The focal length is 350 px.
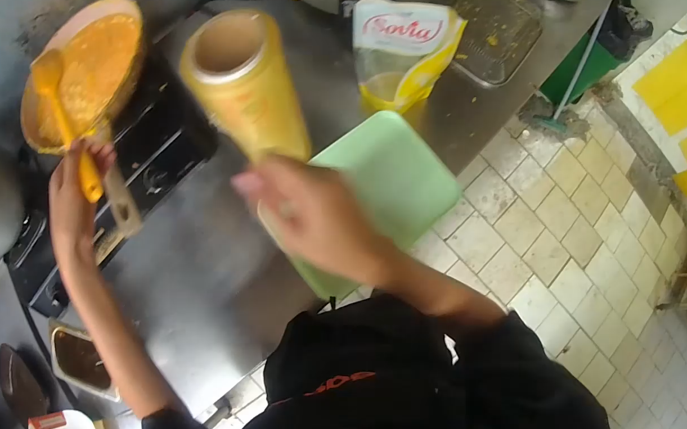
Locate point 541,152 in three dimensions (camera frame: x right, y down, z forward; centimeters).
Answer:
(94.2, -27.9, 144.4)

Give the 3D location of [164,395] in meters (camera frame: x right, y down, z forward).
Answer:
(-0.210, 0.214, 0.322)

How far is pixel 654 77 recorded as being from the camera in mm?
1109

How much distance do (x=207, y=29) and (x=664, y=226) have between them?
2.249 meters

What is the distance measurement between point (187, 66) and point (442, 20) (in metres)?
0.319

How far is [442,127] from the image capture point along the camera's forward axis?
2.051 ft

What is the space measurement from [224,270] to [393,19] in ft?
1.737

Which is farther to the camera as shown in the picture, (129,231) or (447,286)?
(129,231)

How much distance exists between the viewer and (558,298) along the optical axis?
4.513ft

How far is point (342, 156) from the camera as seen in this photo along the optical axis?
0.594 metres

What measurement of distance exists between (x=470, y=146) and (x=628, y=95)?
184.9cm

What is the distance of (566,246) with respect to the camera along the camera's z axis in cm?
138.2

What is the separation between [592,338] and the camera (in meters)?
1.303

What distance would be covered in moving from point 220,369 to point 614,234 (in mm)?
1796

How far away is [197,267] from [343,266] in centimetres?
47.6

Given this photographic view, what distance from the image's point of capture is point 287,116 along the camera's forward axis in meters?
0.461

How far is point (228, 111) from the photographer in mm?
362

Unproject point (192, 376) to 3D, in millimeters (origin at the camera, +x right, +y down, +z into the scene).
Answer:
(-296, 318, 573)

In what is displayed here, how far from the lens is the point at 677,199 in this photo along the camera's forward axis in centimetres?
136.3
